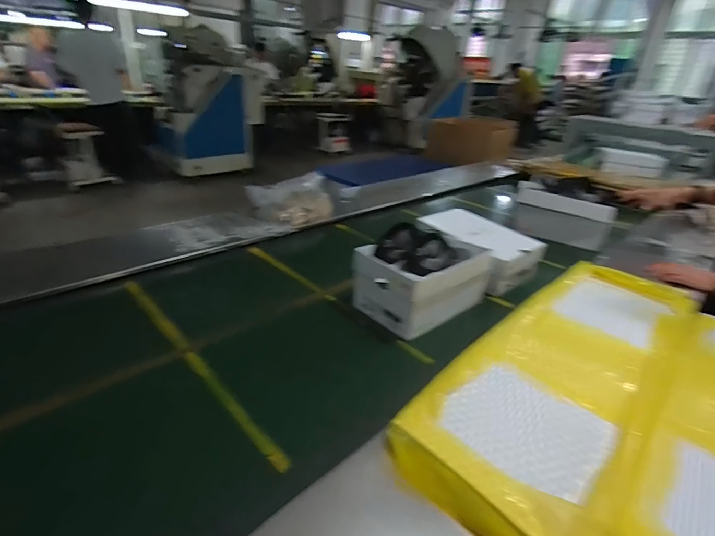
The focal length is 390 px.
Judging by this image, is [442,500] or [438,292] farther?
[438,292]

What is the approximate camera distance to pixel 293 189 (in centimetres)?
143.9

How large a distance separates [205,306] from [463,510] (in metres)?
0.859

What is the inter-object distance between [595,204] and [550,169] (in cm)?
135.2

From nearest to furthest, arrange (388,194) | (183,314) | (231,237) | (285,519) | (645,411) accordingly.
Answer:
1. (285,519)
2. (645,411)
3. (183,314)
4. (231,237)
5. (388,194)

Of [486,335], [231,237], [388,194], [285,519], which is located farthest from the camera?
[388,194]

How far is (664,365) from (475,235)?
59.6 centimetres

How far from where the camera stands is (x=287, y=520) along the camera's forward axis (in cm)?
46.9

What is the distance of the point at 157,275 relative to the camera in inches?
42.44

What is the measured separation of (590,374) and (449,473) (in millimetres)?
394

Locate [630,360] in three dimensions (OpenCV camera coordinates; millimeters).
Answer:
(522, 177, 740)

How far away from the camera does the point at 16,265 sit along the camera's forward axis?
3.675ft

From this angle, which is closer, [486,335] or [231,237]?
[486,335]

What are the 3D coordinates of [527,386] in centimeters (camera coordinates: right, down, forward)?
(29.3, 20.4, 66.8)

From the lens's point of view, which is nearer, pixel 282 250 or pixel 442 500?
pixel 442 500

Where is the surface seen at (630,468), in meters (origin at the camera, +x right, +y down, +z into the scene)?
(0.362, 0.266, 0.513)

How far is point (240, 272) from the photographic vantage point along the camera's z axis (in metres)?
1.088

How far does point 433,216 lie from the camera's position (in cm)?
123.0

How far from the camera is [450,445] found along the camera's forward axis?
0.537 meters

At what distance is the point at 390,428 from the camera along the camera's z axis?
1.866 feet

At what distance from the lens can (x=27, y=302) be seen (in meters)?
0.868

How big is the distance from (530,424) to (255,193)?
114.2cm

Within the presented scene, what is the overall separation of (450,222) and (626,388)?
664 millimetres
